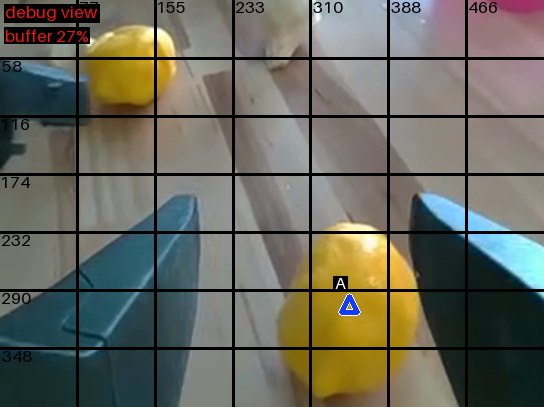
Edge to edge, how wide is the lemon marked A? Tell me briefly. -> Best guess: 48 mm.
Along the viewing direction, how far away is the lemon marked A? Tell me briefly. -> Approximately 205 mm.
